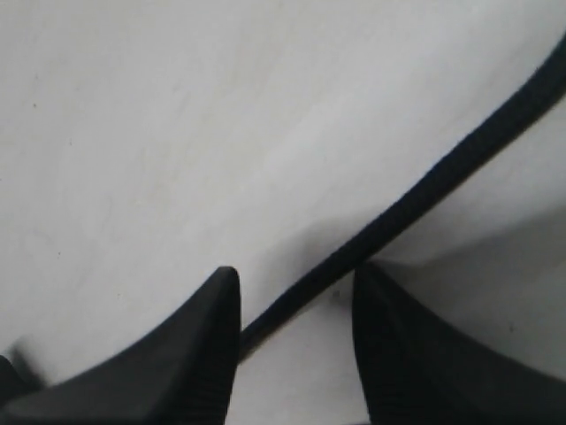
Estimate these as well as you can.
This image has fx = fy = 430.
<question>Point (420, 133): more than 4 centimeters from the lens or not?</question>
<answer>Yes.</answer>
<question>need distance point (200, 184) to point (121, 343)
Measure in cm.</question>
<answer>Approximately 10 centimeters.</answer>
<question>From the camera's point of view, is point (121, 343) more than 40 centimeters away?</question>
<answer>No.</answer>
